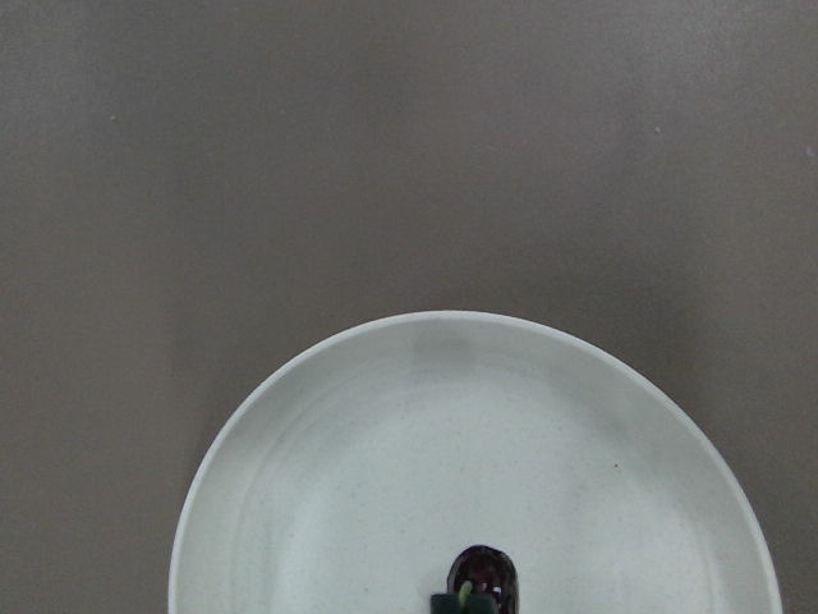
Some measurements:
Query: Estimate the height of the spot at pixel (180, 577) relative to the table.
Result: About 30 mm
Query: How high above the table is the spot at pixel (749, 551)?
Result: About 23 mm
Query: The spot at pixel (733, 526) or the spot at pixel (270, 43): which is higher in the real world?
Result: The spot at pixel (733, 526)
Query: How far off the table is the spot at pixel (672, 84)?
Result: About 0 mm
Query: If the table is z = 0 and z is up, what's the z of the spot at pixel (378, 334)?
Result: About 25 mm
